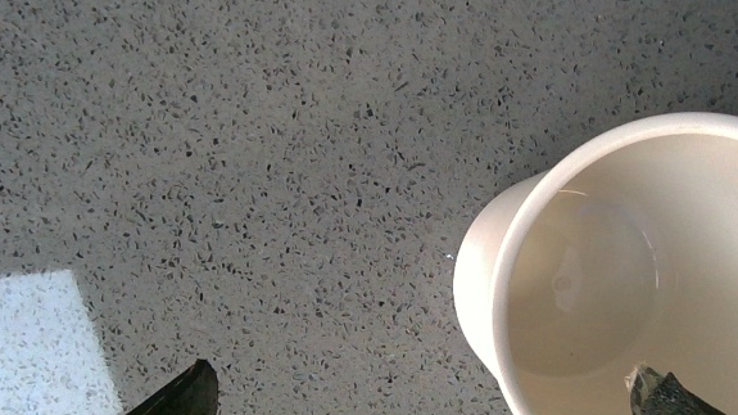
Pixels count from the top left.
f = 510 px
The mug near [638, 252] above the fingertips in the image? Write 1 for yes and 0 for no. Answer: 1
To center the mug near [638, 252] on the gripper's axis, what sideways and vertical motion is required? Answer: right 3.8 inches, down 0.9 inches
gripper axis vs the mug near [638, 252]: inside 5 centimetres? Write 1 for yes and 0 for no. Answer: 0
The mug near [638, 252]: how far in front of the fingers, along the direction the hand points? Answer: 3.9 inches
